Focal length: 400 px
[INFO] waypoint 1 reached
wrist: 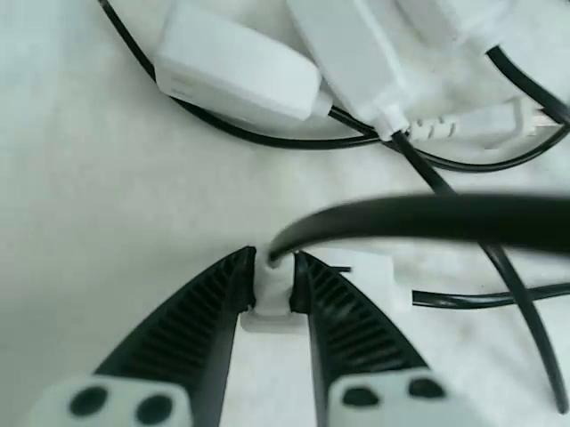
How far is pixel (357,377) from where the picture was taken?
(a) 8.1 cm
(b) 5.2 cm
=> (a) 8.1 cm
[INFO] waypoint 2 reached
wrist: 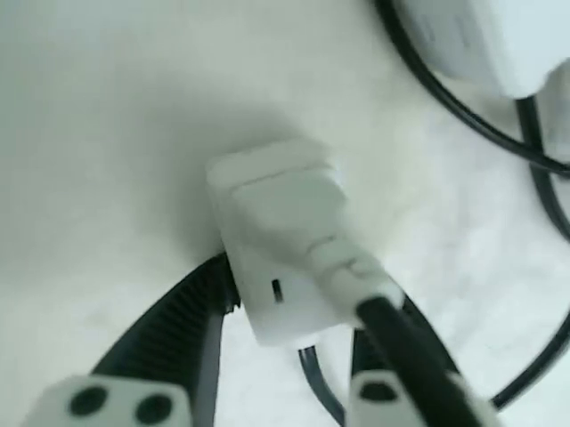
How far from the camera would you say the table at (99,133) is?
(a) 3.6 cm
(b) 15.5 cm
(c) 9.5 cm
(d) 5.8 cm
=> (c) 9.5 cm
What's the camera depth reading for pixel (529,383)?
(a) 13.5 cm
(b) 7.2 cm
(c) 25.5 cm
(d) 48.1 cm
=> (a) 13.5 cm
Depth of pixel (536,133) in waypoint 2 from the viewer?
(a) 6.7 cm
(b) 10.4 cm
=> (b) 10.4 cm
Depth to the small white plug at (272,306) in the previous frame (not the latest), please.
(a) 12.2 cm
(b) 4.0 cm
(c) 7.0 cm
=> (a) 12.2 cm
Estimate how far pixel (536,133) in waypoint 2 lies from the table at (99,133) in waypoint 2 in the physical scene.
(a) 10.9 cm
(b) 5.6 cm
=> (a) 10.9 cm
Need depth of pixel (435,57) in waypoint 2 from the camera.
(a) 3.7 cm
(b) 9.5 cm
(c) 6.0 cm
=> (b) 9.5 cm
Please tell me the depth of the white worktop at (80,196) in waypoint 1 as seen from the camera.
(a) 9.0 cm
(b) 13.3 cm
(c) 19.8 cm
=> (b) 13.3 cm
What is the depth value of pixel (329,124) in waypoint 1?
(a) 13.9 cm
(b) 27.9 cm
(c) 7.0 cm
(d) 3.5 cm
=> (a) 13.9 cm
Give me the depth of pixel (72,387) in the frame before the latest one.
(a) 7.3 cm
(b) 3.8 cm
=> (a) 7.3 cm
